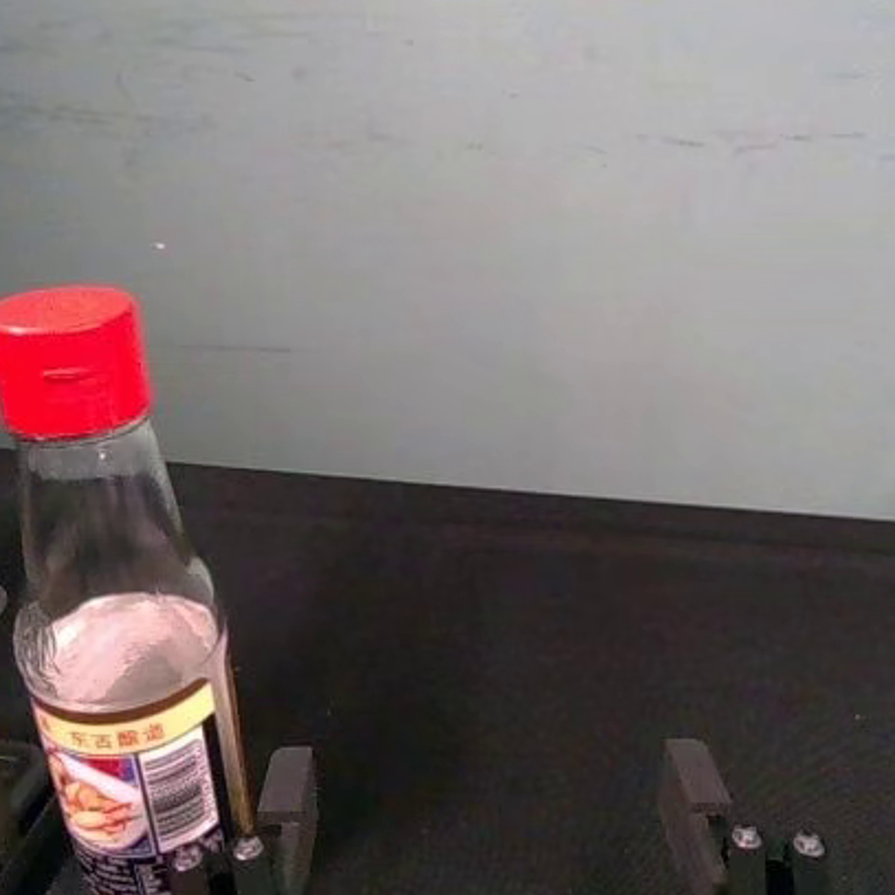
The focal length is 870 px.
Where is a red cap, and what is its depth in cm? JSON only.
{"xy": [67, 341], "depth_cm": 16.7}
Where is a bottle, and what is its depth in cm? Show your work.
Pixel: (119, 632)
Opposite edges: (16, 635), (209, 582)
Size in the image = √((209 − 16)² + (635 − 582)²) = 200 px
Real size ≈ 4.6 cm
Distance from the camera = focal length × real size ÷ size in the image = 870 × 4.6 ÷ 200 = 20.0 cm
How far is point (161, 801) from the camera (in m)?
0.22
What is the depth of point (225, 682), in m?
0.22
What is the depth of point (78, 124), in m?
0.70
